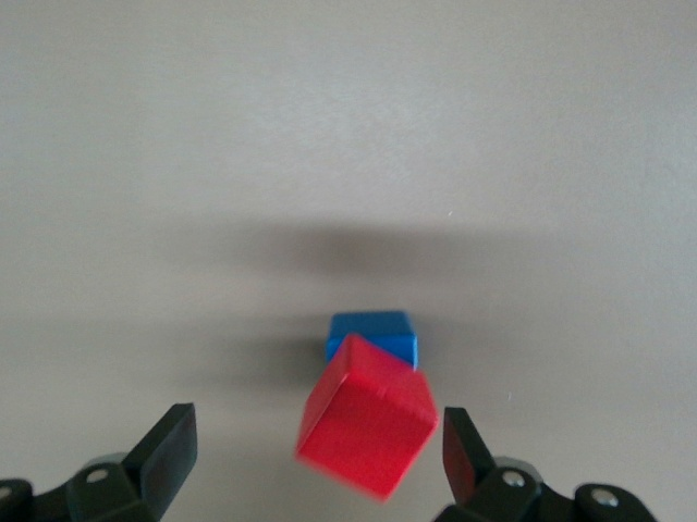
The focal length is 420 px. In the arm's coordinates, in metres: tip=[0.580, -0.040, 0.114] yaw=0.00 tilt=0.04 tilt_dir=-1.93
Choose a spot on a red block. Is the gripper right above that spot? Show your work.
Red block: pixel (369, 418)
Where the gripper would land: (326, 392)
Error right in the picture ≈ 0.019 m
Error up in the picture ≈ -0.009 m
Picture right, in the arm's axes = (cos(yaw), sin(yaw)) = (cos(0.00), sin(0.00)) = (1.000, 0.000)
Picture up, in the arm's axes = (-sin(yaw), cos(yaw)) = (0.000, 1.000)
Move = error right · picture right + error up · picture up = 0.019 · (1.000, 0.000) + (-0.009) · (0.000, 1.000) = (0.019, -0.009) m
Goal = tip + move = (0.580, -0.040) + (0.019, -0.009) = (0.599, -0.049) m
Distance to move = √(0.019² + (-0.009)²) = 0.021 m
Lined up (within 0.02 m)? 0.021 ≥ 0.02, so no
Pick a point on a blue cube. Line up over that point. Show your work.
Blue cube: pixel (373, 332)
Where the gripper would land: (326, 392)
Error right in the picture ≈ 0.023 m
Error up in the picture ≈ 0.008 m
Picture right, in the arm's axes = (cos(yaw), sin(yaw)) = (cos(0.00), sin(0.00)) = (1.000, 0.000)
Picture up, in the arm's axes = (-sin(yaw), cos(yaw)) = (0.000, 1.000)
Move = error right · picture right + error up · picture up = 0.023 · (1.000, 0.000) + 0.008 · (0.000, 1.000) = (0.023, 0.008) m
Goal = tip + move = (0.580, -0.040) + (0.023, 0.008) = (0.603, -0.032) m
Distance to move = √(0.023² + 0.008²) = 0.024 m
Lined up before moving (within 0.02 m)? 0.024 ≥ 0.02, so no
